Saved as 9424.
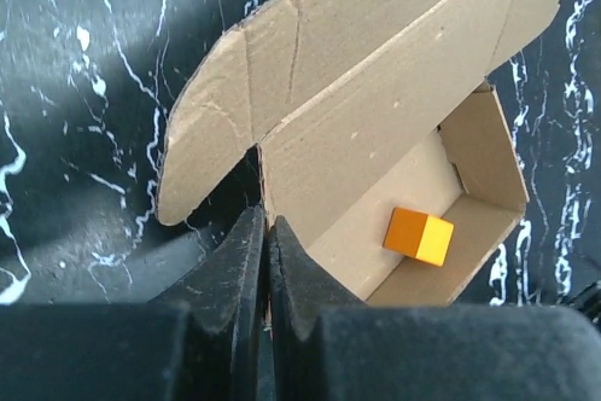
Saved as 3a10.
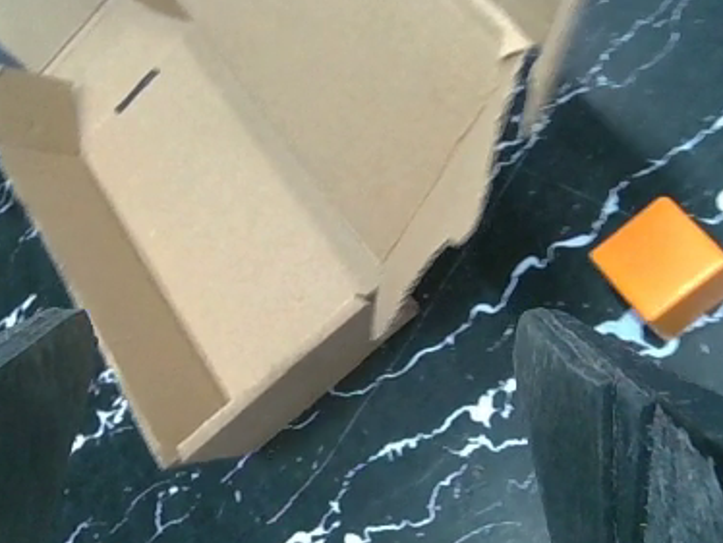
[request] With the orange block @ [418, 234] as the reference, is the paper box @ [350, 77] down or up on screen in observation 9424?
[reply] Up.
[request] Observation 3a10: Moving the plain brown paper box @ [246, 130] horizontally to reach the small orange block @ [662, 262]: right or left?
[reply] Right.
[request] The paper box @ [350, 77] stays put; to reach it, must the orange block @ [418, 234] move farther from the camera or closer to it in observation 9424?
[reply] Closer.
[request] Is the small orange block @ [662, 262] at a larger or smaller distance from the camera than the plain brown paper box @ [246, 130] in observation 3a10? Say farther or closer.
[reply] Closer.
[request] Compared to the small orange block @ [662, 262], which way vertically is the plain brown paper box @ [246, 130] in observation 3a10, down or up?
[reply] Up.
